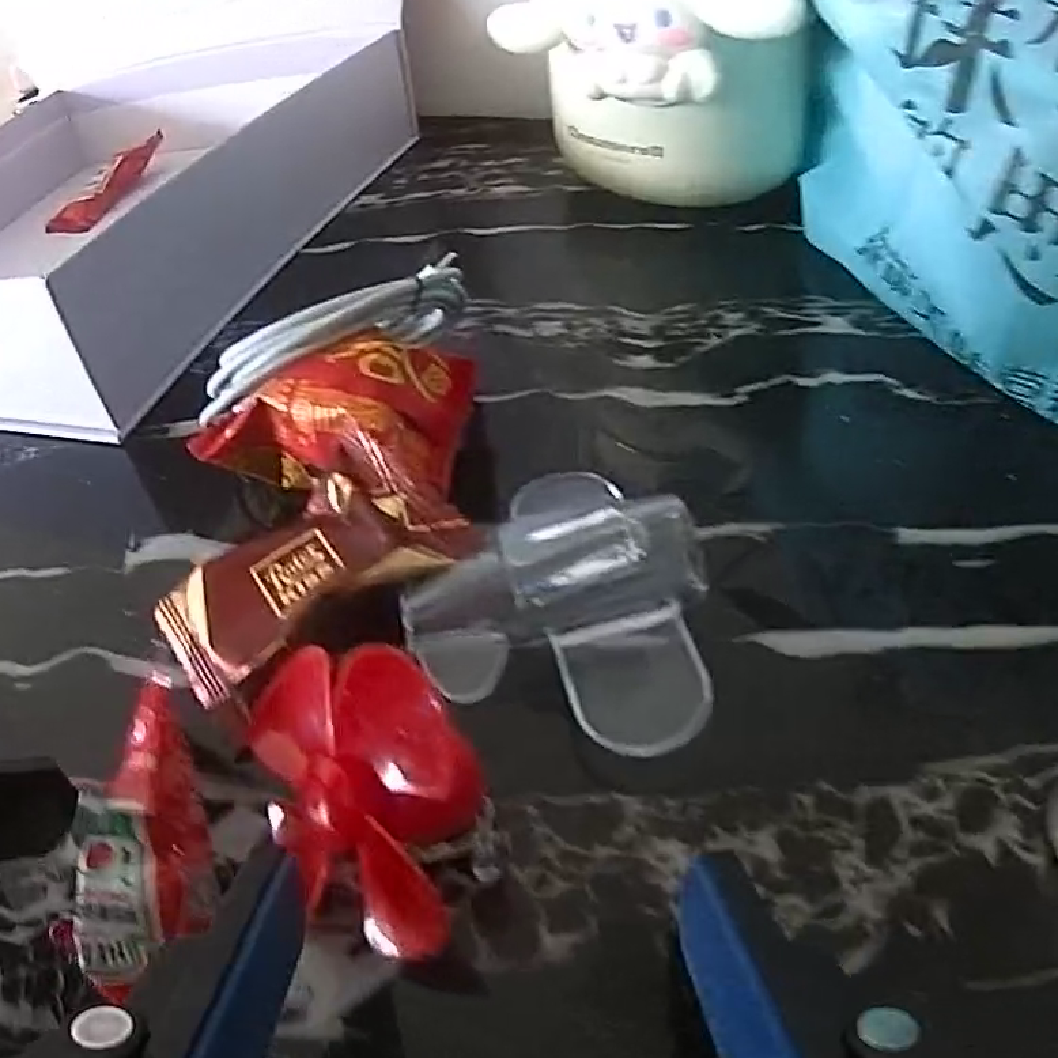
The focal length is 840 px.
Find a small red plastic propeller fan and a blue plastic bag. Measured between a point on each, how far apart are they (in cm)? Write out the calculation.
Small red plastic propeller fan: pixel (370, 755), depth ~ 12.3 cm
Blue plastic bag: pixel (1012, 172), depth ~ 14.1 cm
Gap in the image plane ~ 18.5 cm
Depth gap = 14.1 - 12.3 = 1.8 cm
Distance = sqrt(gap in the image plane**2 + depth gap**2) = sqrt(18.5**2 + 1.8**2) = 18.6 cm
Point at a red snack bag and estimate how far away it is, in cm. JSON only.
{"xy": [128, 165], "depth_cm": 34.2}
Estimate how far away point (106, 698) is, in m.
0.175
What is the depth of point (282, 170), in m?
0.258
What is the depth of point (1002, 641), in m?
0.158
